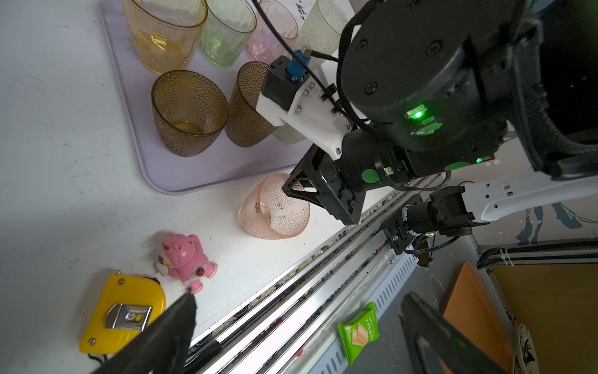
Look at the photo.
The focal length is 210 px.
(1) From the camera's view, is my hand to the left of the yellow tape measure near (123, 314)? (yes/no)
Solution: no
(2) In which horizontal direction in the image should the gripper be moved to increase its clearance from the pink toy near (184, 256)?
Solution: right
